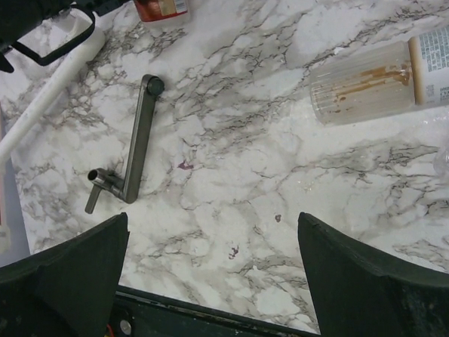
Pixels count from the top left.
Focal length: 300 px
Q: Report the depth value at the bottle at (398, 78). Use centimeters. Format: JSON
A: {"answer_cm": 22.1}
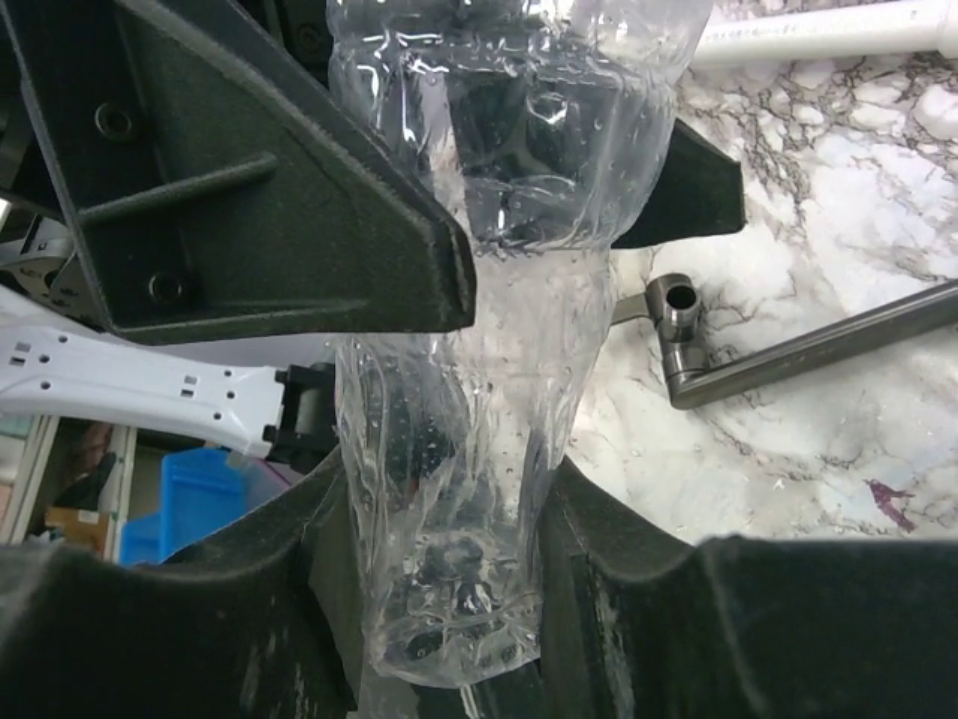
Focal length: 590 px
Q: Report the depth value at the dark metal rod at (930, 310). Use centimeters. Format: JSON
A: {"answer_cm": 26.5}
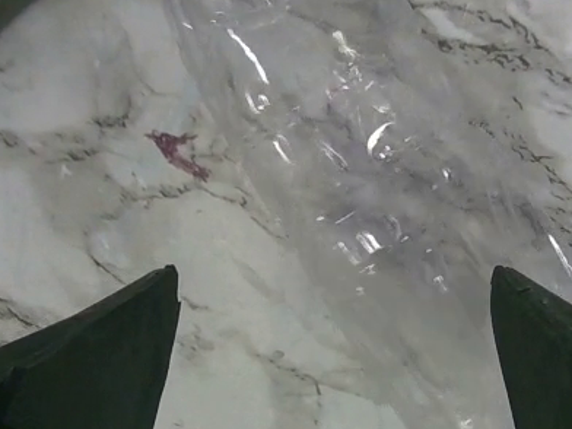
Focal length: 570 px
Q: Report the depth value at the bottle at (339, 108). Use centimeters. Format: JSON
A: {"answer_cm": 19.8}
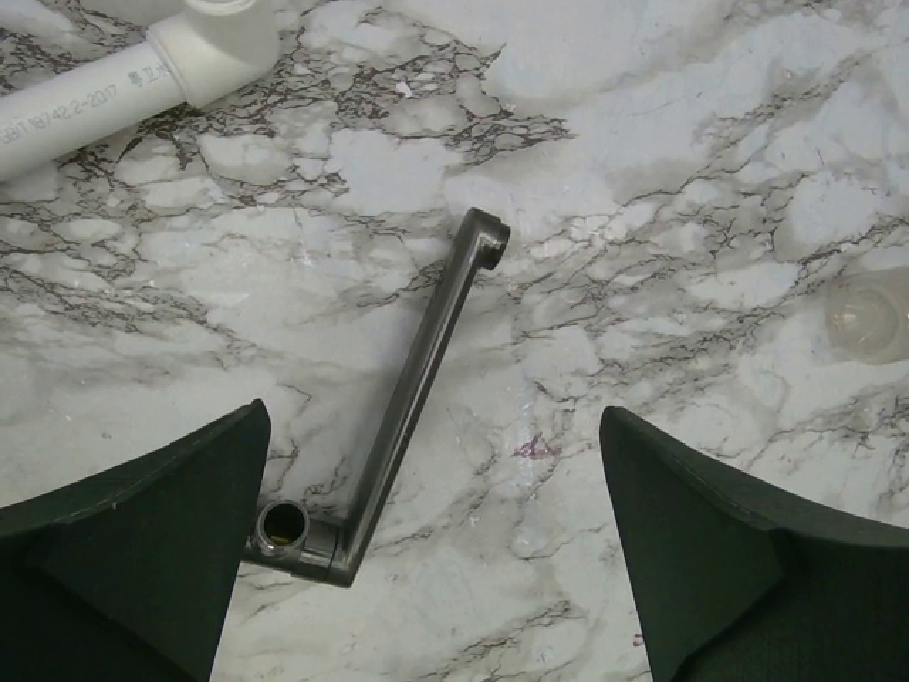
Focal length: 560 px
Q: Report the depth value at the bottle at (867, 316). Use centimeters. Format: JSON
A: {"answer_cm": 31.8}
